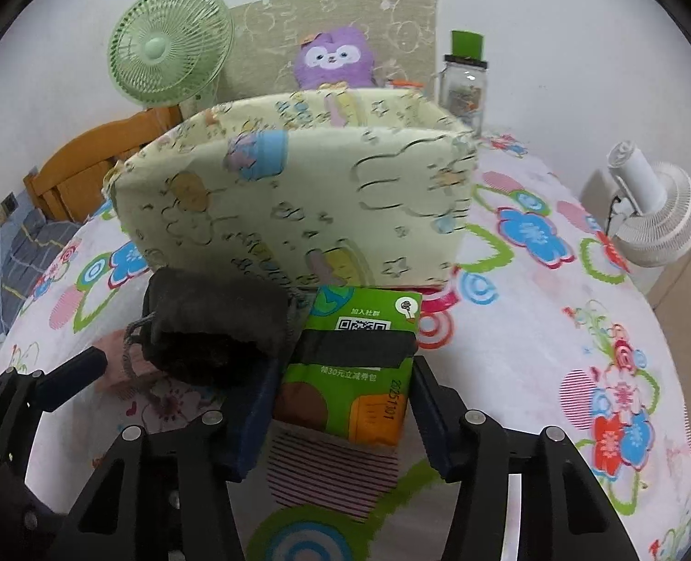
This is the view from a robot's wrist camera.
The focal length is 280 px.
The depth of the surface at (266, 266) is 6 inches.
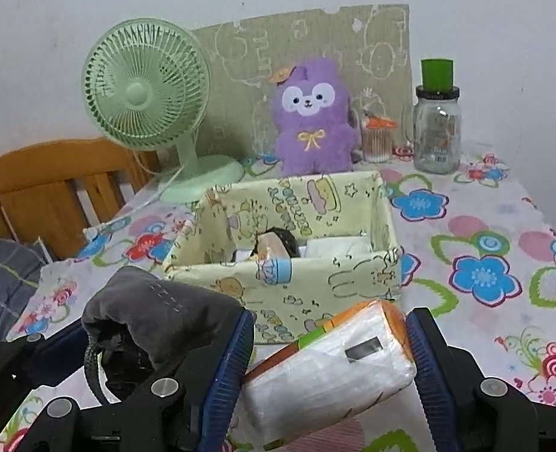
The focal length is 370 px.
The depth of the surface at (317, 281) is 11 inches.
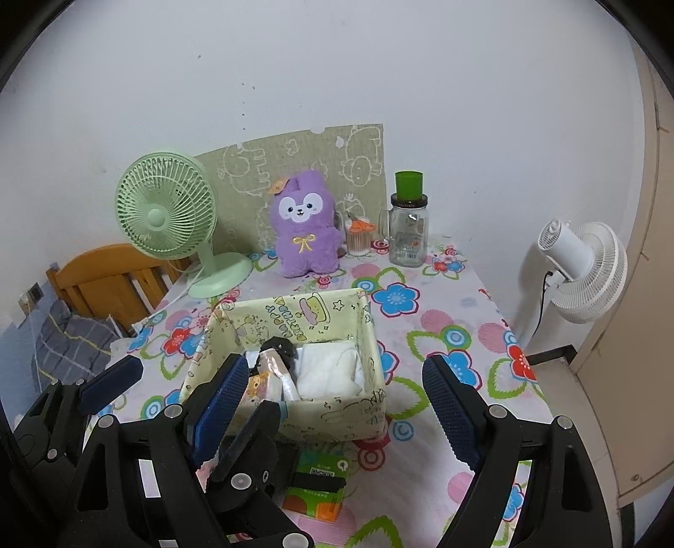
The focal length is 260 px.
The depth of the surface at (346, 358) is 12 inches.
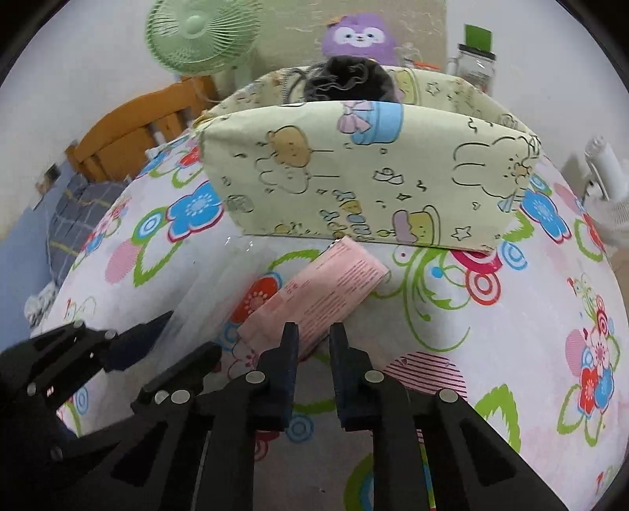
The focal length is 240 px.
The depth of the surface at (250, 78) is 14 inches.
